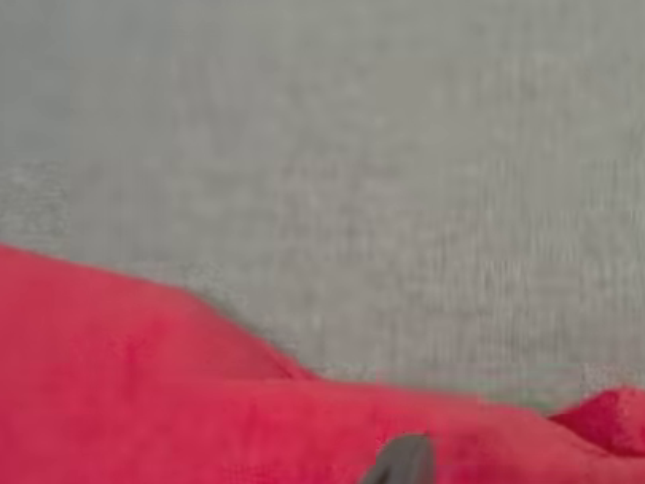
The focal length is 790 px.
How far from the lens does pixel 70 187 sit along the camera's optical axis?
0.232 metres

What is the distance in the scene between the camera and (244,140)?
228mm

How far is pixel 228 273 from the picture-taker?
202 millimetres

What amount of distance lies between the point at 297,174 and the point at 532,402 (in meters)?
0.090

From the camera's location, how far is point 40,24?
0.285 meters

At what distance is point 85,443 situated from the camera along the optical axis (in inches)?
6.81

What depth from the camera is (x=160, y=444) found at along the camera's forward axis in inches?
6.54

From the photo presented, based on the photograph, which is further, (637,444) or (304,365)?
(304,365)

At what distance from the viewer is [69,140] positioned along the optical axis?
24.4 centimetres

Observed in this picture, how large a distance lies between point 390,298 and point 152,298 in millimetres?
50

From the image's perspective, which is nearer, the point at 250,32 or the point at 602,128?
the point at 602,128

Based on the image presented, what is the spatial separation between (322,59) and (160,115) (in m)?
0.047

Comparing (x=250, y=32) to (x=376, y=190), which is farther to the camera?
(x=250, y=32)

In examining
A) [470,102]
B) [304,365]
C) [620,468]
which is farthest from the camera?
[470,102]

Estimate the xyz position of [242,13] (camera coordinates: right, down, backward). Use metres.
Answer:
(-0.022, -0.069, -0.266)

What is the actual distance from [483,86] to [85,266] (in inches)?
4.31

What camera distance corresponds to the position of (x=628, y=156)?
0.195 meters

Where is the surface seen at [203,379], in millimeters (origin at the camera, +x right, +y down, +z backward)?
(-23, 28, -169)

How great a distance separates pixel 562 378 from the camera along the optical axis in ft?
0.531

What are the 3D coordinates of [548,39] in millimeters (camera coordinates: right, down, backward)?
(65, -61, -229)

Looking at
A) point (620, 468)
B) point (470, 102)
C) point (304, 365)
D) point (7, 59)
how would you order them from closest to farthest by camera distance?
1. point (620, 468)
2. point (304, 365)
3. point (470, 102)
4. point (7, 59)

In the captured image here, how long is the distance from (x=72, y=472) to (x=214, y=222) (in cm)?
6.9
